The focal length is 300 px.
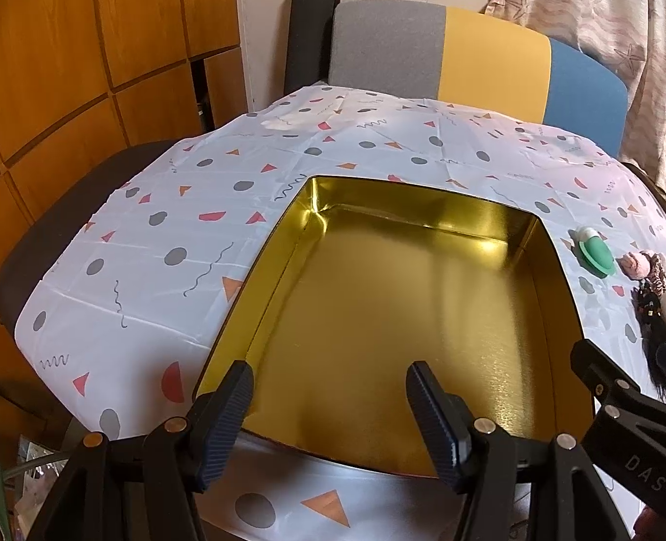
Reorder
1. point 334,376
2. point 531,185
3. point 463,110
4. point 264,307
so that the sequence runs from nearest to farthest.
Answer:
point 334,376 → point 264,307 → point 531,185 → point 463,110

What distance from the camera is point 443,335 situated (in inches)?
9.60

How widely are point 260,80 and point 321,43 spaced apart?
0.46 metres

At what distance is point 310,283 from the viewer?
0.938 feet

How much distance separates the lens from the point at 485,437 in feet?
0.22

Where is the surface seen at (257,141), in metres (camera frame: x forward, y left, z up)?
(0.532, 0.145, 0.251)

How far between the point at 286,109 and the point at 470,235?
23.67 inches

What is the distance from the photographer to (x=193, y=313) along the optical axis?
0.863ft

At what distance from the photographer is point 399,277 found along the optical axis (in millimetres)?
288

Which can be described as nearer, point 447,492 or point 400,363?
point 447,492

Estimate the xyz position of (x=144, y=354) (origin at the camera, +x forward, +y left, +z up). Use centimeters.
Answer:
(23.0, 17.4, -7.6)

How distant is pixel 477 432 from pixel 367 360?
163 millimetres

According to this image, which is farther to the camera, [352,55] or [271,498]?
[352,55]

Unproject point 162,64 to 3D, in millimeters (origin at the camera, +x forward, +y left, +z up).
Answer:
(706, 560, 697)

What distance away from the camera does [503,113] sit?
2.594ft

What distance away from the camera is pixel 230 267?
0.30 meters

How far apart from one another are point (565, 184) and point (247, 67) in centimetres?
138.7

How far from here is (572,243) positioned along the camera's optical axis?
0.34 meters

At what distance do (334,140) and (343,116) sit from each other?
0.13 m

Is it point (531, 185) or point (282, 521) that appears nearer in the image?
point (282, 521)

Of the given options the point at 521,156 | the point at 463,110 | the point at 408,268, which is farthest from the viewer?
the point at 463,110

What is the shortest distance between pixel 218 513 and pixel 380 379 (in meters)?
0.16

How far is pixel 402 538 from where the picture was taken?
0.443ft
